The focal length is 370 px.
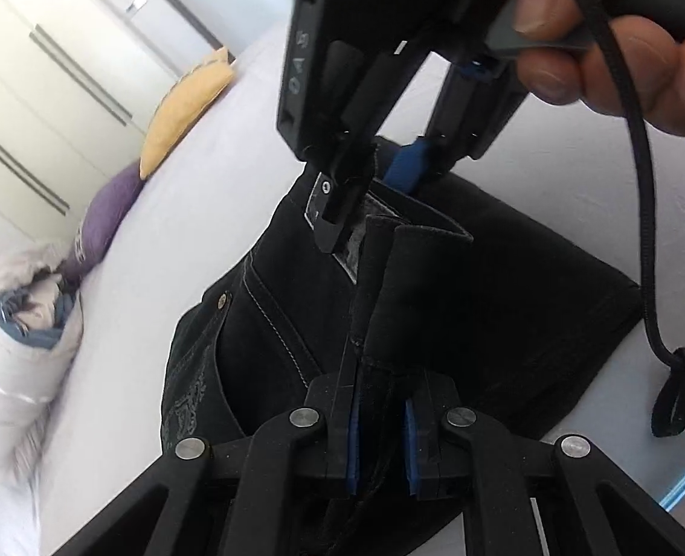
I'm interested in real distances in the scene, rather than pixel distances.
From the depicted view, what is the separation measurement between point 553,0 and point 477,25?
26 millimetres

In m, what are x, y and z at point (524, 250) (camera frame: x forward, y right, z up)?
(0.167, 0.089, 0.013)

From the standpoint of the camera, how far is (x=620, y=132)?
0.565ft

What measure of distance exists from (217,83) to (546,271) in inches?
44.24

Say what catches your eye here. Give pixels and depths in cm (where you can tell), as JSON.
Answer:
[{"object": "yellow pillow", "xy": [184, 114], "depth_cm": 102.3}, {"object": "black denim pants", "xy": [453, 307]}, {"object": "purple pillow", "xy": [106, 217], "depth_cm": 104.8}]

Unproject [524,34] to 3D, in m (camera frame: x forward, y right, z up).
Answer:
(0.071, 0.045, 0.062)

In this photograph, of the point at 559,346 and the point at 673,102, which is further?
the point at 559,346

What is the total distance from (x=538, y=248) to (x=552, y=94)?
3.91 inches

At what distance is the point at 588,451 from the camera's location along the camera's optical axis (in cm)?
6.2

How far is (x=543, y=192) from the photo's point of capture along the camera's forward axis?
7.50 inches

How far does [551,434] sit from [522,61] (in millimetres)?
142

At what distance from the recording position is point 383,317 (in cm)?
8.7

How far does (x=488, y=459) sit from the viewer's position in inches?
2.57

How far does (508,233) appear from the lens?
0.575 feet

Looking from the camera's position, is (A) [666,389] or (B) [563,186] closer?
(A) [666,389]

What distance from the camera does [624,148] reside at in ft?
0.544

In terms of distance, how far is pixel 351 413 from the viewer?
0.089 meters

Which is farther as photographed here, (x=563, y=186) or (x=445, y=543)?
(x=563, y=186)
